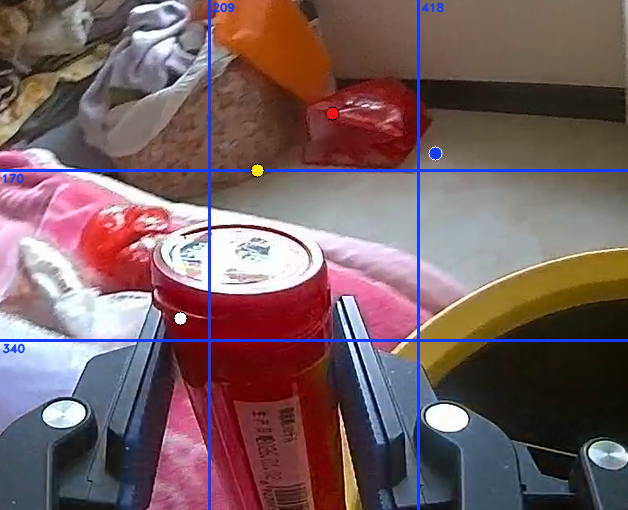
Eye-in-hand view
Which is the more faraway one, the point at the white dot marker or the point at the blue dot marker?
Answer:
The point at the blue dot marker.
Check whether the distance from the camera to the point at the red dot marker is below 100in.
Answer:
Yes.
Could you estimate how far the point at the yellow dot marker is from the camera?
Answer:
About 63.5in.
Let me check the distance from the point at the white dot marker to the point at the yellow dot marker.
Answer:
About 60.8in.
